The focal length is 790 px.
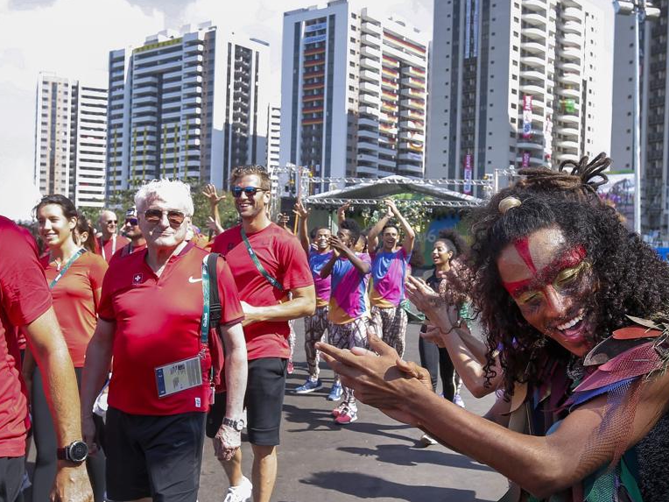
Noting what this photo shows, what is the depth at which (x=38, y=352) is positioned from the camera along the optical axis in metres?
2.34

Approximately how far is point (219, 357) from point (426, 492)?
2680 mm

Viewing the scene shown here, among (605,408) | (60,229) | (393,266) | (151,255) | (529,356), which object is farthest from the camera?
(393,266)

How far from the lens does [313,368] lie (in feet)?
32.9

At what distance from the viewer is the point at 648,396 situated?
1.60 metres

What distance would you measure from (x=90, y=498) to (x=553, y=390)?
4.83 feet

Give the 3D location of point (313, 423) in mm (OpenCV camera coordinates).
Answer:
(-216, 1729, 7846)

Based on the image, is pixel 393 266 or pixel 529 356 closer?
pixel 529 356

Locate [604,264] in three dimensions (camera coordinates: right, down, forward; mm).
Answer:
(602, 32, 1830)

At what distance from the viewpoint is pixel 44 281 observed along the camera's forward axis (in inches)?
94.5

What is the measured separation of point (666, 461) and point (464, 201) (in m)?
35.9

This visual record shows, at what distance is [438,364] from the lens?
8.16 metres

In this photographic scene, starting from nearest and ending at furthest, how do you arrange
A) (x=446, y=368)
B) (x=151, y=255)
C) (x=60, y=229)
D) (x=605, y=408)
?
(x=605, y=408), (x=151, y=255), (x=60, y=229), (x=446, y=368)

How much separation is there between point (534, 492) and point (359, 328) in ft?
23.5

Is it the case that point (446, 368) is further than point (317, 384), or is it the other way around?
point (317, 384)

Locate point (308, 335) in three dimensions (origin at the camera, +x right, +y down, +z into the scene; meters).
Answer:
(-0.34, 1.12, 10.36)

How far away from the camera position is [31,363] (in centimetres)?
385

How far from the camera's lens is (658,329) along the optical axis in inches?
66.9

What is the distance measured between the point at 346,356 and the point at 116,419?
2.11 m

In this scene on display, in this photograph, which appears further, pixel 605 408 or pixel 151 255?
pixel 151 255

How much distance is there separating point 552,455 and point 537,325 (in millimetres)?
378

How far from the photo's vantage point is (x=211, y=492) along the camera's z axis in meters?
5.51

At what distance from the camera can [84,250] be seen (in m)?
4.60
